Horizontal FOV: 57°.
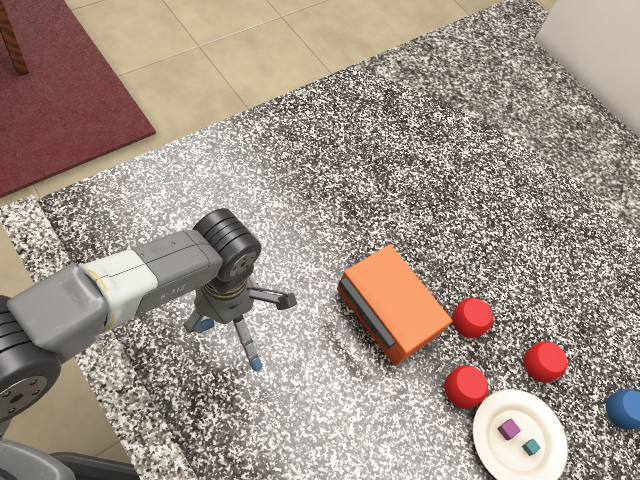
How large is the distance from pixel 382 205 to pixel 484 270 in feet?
0.80

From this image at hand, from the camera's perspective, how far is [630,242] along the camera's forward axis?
128.0 cm

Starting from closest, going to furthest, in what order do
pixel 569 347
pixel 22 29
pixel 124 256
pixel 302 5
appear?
pixel 124 256 → pixel 569 347 → pixel 22 29 → pixel 302 5

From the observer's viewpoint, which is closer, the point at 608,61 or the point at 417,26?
the point at 608,61

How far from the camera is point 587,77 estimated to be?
148.0 centimetres

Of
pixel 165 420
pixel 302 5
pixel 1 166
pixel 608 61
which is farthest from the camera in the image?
pixel 302 5

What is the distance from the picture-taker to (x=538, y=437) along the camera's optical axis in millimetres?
1033

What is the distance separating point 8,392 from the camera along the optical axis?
0.49 metres

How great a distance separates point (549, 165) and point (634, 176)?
210 millimetres

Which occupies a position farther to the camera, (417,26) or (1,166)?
(417,26)

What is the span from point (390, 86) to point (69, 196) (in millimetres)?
752

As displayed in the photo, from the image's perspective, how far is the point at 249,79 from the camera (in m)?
2.62

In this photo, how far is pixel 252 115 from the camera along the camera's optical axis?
1.29m

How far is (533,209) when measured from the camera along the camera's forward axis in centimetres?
128.3

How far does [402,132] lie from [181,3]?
1890mm

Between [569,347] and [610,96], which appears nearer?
[569,347]

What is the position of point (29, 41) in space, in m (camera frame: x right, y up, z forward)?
(-1.228, 0.839, 2.500)

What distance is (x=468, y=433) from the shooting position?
102.2 cm

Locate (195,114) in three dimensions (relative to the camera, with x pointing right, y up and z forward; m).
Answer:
(-0.522, 0.526, 2.479)

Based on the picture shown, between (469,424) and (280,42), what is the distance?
2.18m

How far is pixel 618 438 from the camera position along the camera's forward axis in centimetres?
105.9

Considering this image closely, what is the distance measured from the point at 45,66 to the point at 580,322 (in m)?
2.27

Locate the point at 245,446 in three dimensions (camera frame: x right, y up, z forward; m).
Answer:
(-0.120, -0.334, 0.956)
